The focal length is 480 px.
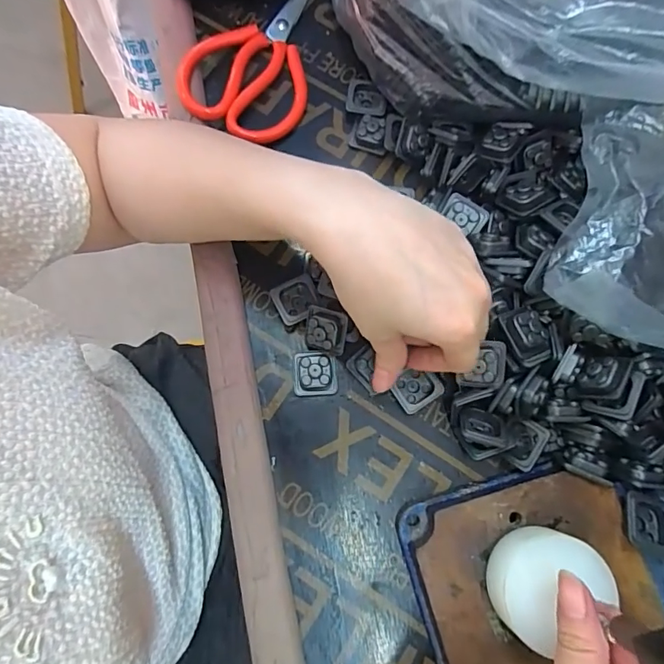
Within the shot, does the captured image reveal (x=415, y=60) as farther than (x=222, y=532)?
No

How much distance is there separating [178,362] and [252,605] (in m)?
0.25

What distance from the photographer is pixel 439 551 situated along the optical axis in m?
0.28

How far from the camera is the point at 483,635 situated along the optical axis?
0.27 m

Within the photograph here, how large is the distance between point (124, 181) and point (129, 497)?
203mm

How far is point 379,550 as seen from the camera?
311 mm

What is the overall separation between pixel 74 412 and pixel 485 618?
260 mm

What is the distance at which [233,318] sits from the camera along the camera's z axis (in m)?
0.34

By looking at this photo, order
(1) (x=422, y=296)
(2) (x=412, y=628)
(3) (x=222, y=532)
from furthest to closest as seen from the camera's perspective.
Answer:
(3) (x=222, y=532), (2) (x=412, y=628), (1) (x=422, y=296)

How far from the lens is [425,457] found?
0.33m

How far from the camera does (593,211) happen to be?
0.947 ft

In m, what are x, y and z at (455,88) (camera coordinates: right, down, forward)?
(0.084, -0.167, 0.327)

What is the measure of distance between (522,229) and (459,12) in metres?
0.14

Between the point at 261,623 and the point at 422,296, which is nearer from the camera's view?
the point at 422,296

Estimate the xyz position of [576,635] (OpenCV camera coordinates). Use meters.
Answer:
(0.106, 0.131, 0.208)

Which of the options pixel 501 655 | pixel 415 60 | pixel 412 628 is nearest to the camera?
pixel 501 655

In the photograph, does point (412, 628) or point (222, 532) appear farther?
point (222, 532)

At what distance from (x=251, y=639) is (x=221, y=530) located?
0.16 meters

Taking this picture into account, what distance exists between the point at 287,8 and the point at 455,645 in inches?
18.50

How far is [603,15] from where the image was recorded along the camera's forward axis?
24.7 cm

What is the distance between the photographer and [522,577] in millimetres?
256

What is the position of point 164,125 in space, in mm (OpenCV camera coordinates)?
(-111, -136, 316)

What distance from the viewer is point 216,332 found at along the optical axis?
0.34 meters
